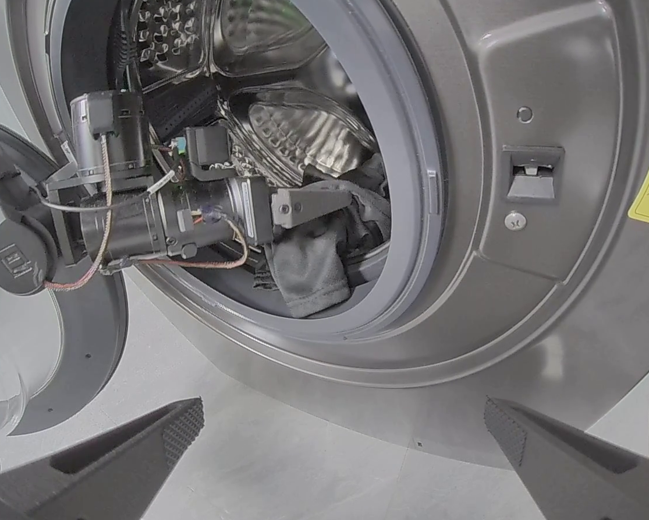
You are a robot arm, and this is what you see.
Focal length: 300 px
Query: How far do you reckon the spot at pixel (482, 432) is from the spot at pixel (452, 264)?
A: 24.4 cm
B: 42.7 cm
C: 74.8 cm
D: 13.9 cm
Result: A
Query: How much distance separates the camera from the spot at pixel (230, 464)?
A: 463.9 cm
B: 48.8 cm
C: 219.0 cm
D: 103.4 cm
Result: B
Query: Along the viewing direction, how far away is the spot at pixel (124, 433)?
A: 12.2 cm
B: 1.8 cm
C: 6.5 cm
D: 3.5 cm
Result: C
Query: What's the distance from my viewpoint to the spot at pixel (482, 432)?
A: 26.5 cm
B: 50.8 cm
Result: A
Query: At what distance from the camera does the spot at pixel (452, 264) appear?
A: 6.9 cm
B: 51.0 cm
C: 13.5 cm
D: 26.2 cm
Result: C
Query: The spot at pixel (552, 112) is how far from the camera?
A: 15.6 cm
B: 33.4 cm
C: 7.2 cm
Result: C
